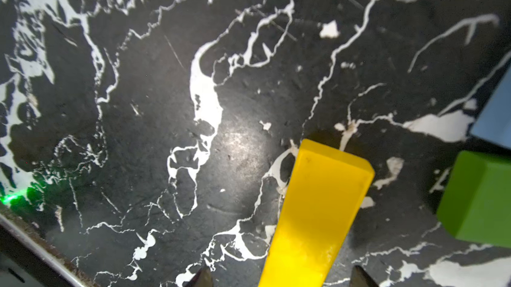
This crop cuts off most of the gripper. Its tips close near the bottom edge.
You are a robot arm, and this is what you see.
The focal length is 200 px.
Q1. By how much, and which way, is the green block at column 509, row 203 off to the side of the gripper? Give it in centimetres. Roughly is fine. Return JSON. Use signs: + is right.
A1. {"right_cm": 8}

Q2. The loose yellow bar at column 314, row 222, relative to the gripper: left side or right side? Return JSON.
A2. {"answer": "right"}

